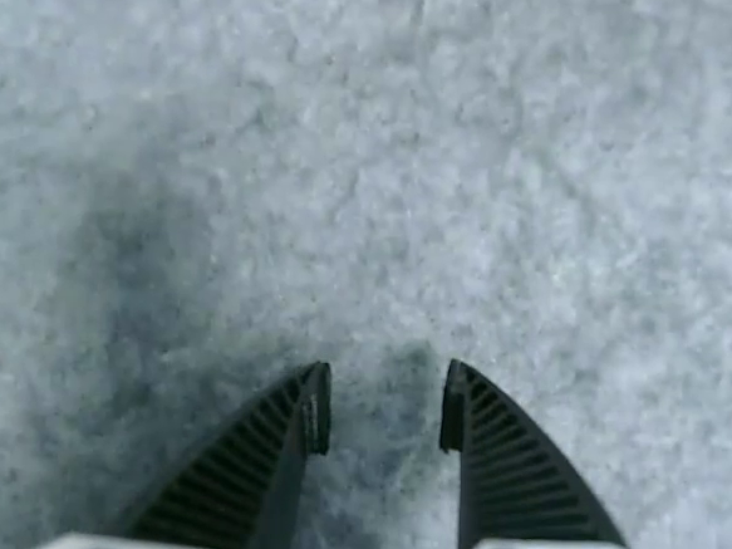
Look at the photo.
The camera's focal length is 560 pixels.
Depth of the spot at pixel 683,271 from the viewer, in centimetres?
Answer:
about 13.1cm
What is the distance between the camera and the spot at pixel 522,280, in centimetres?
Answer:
about 13.8cm
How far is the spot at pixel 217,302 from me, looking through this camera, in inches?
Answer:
about 5.9in
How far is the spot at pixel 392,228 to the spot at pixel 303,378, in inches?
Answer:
about 1.8in
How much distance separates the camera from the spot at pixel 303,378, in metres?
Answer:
about 0.121m
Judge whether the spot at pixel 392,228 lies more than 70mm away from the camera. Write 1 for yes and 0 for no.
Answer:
1
